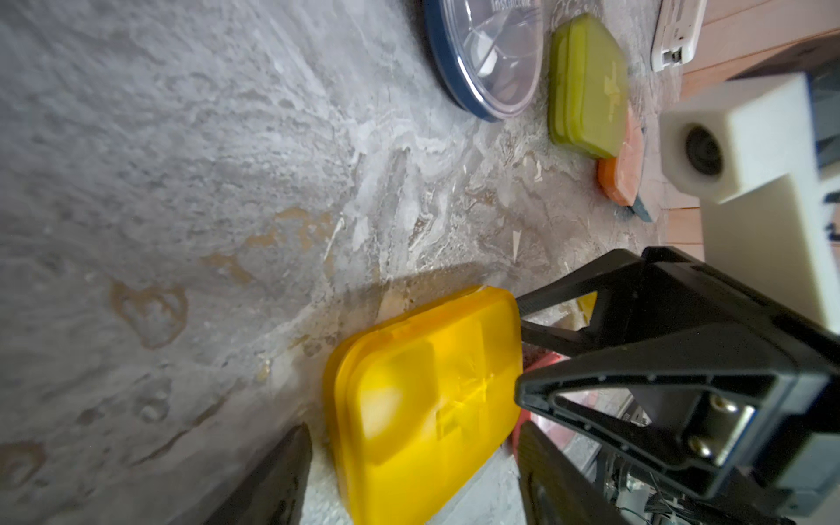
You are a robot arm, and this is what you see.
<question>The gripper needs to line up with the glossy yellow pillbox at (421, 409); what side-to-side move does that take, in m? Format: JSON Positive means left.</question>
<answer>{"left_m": -0.003}</answer>
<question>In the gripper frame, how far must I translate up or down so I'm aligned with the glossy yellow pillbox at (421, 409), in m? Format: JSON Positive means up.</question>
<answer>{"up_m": 0.004}</answer>
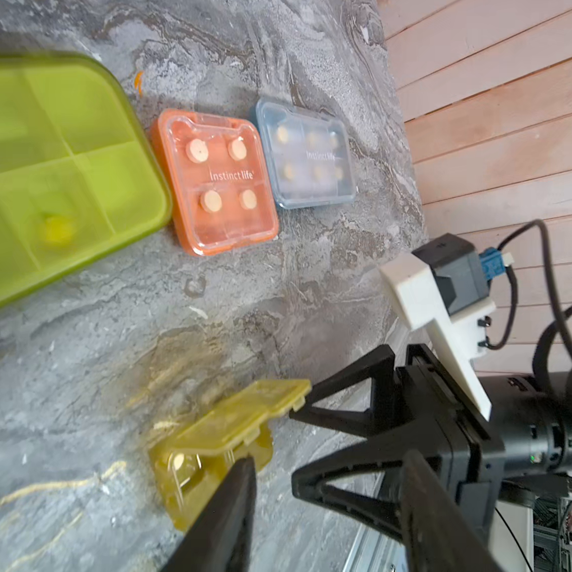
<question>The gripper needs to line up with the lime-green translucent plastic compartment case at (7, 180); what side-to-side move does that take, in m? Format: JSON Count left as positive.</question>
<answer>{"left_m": 0.102}</answer>
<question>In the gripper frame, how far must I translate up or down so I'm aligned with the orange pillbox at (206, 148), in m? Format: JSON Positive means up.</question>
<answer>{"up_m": 0.063}</answer>
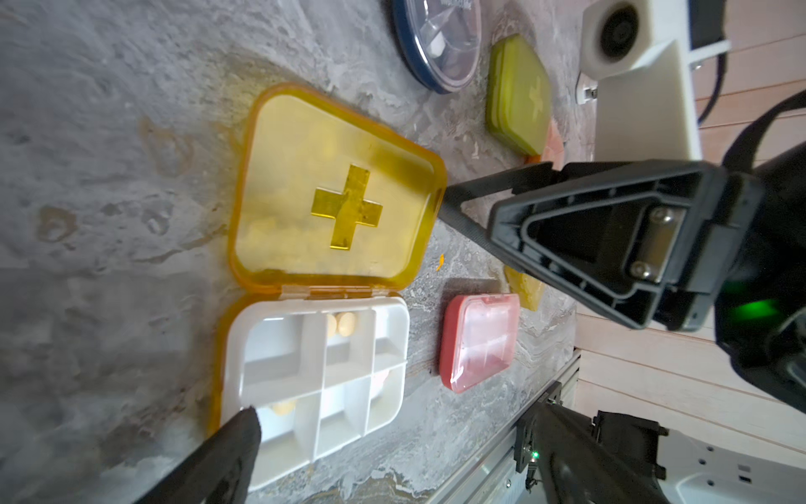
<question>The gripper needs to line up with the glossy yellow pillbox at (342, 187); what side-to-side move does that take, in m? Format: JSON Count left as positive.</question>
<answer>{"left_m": 0.026}</answer>
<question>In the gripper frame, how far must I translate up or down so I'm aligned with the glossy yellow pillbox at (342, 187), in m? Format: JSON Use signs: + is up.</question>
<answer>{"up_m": 0.054}</answer>
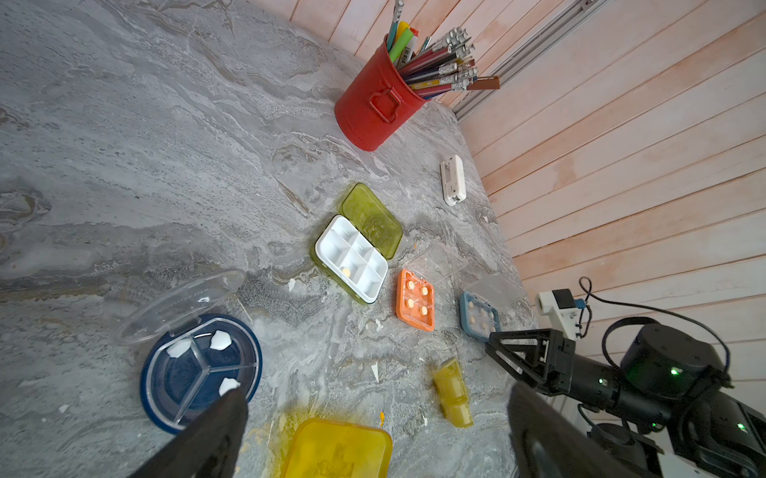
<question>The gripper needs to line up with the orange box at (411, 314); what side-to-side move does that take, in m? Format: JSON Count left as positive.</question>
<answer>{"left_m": -0.045}</answer>
